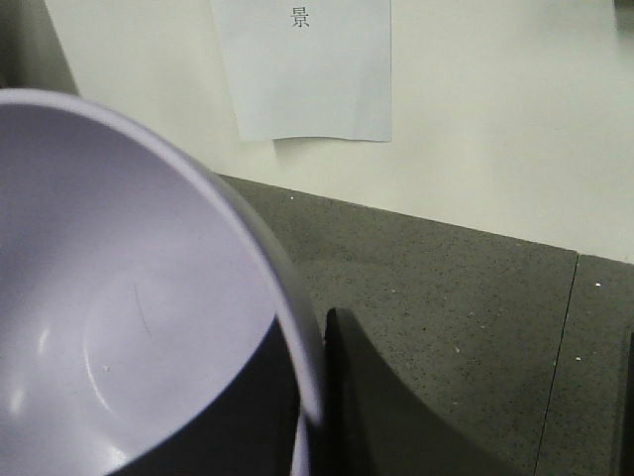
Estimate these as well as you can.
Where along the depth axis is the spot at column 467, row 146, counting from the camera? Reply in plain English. I'd say 57.0 centimeters.
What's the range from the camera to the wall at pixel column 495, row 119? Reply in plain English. That's 53.4 centimeters.
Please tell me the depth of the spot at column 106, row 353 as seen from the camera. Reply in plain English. Maybe 15.4 centimeters.
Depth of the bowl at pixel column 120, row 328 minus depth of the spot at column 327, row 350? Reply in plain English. The bowl at pixel column 120, row 328 is 5.2 centimeters farther back.
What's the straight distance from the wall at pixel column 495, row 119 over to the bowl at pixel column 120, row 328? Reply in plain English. roughly 47.7 centimeters
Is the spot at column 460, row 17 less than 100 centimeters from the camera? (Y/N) Y
